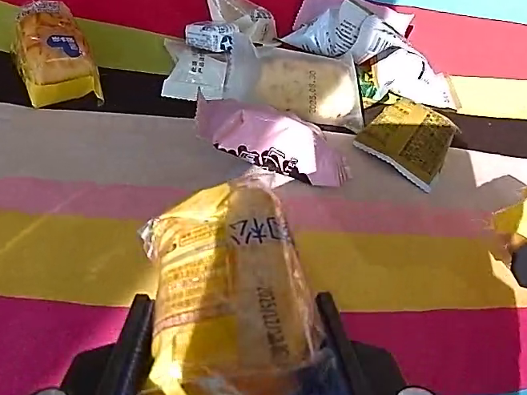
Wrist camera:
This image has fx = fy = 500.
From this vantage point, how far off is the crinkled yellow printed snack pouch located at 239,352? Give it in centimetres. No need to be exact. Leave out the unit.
9
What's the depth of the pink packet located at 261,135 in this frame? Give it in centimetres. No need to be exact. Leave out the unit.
23
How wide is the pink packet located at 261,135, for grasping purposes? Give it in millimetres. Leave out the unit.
28
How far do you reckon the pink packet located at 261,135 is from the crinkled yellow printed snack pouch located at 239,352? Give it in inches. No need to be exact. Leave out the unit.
6
